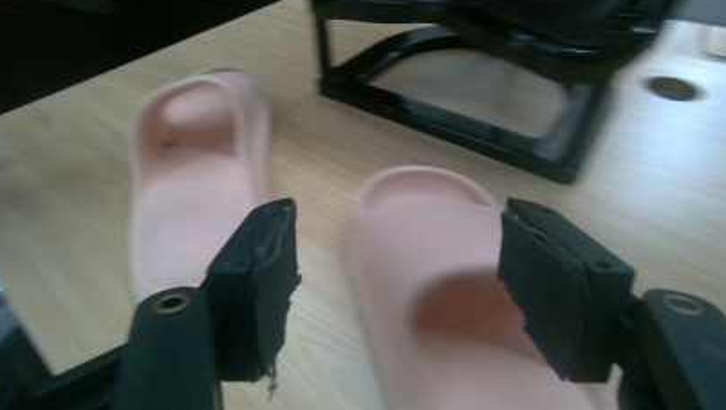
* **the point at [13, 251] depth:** 279 mm.
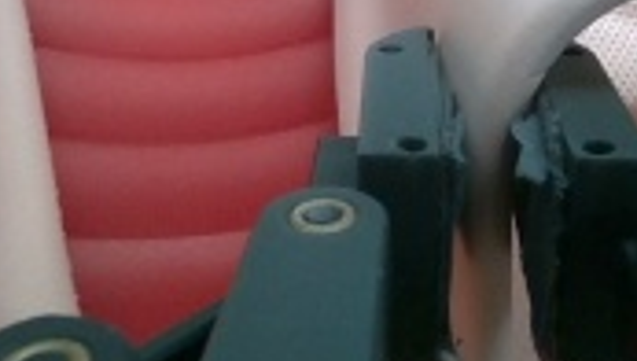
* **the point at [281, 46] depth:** 175 mm.
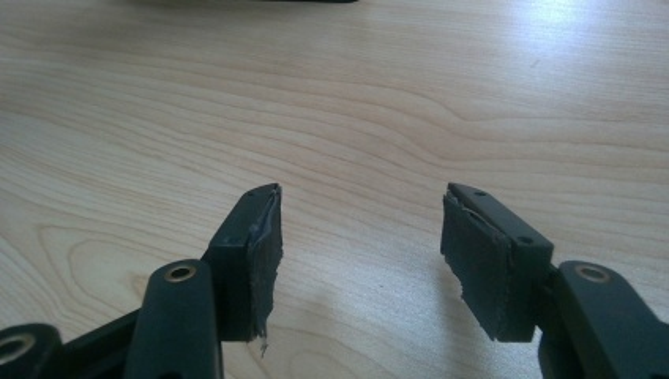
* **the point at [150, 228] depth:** 156 mm.
